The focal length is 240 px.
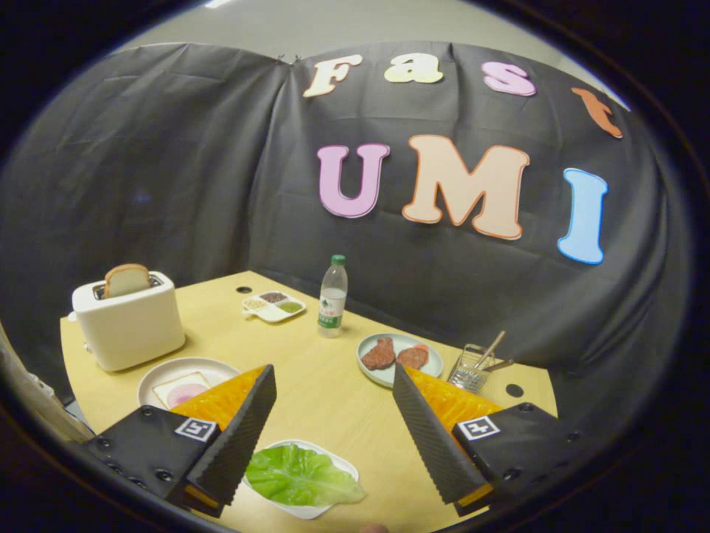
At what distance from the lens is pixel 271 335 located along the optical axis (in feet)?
1.83

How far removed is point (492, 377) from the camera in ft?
1.53

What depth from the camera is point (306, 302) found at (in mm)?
767

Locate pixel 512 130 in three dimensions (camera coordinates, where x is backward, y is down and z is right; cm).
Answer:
(-48.6, -46.3, 47.0)

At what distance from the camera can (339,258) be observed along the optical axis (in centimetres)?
55.5

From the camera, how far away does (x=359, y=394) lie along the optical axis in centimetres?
40.7

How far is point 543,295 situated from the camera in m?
0.54

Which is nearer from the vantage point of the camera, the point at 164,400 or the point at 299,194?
the point at 164,400

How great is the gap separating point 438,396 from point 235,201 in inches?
43.21

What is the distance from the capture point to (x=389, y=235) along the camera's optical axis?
0.75 meters

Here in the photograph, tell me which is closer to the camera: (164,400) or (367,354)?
(164,400)

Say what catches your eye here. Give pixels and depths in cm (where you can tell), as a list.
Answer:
- leafy greens (299, 474)
- toaster (128, 329)
- table (321, 400): 37.7 cm

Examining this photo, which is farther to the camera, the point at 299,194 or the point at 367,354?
the point at 299,194

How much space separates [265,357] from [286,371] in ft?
0.22

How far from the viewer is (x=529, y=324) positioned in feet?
1.85

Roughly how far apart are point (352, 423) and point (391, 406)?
88 mm

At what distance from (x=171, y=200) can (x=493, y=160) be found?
1146 mm

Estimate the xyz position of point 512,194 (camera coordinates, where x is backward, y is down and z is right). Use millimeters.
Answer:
(-537, -231, 435)
